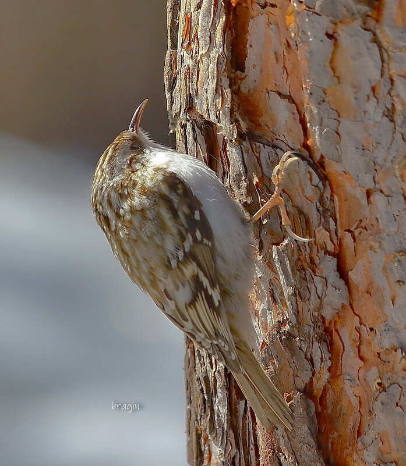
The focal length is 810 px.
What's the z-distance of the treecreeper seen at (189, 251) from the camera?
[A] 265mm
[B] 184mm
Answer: [A]
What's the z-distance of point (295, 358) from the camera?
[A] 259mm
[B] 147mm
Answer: [A]
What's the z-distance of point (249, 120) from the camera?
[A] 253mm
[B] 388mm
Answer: [A]
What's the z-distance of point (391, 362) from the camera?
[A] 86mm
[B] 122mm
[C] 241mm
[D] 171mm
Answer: [C]
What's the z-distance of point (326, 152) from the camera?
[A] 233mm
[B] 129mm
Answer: [A]
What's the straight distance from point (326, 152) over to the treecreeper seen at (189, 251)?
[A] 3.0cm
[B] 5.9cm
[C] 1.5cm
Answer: [B]
